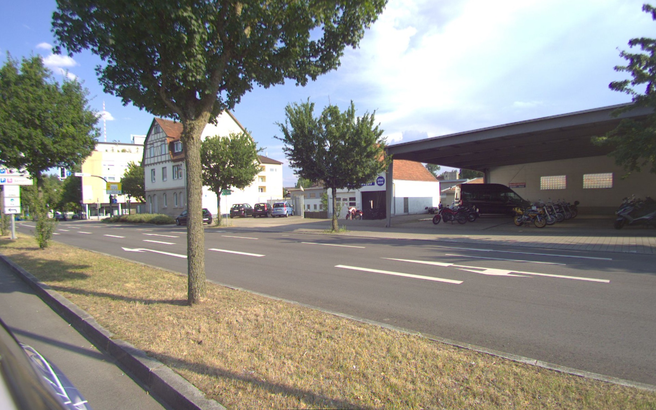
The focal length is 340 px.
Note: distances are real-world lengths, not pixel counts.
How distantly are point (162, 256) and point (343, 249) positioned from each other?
587 cm

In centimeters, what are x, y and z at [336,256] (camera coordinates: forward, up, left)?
(1029, -154, -39)

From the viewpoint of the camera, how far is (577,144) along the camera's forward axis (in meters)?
21.1

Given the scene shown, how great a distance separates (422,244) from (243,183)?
1691 centimetres

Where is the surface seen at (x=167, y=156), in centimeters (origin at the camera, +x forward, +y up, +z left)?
(3877, 527, 1765)

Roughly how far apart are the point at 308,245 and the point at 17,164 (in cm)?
1025

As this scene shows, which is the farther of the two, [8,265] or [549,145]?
[549,145]

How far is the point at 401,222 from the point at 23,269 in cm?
2139

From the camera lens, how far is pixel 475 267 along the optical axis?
26.5 ft

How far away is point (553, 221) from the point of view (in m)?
19.0

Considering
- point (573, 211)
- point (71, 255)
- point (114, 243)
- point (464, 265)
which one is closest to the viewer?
point (464, 265)

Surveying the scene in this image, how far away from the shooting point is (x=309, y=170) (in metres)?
19.7

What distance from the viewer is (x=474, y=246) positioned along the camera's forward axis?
12178 mm

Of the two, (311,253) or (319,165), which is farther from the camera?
(319,165)

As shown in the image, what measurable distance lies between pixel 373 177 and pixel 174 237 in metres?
11.4

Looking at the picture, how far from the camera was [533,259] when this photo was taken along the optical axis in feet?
30.0

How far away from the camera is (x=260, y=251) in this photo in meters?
11.7

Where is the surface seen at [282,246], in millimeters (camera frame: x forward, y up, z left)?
(13373, -1624, 1609)

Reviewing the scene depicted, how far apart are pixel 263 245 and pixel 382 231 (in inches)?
298

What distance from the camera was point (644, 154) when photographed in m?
10.7

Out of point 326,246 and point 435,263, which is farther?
point 326,246

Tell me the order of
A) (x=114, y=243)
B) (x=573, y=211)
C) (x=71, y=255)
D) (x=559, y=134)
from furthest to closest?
1. (x=573, y=211)
2. (x=559, y=134)
3. (x=114, y=243)
4. (x=71, y=255)

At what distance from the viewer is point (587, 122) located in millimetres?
14472
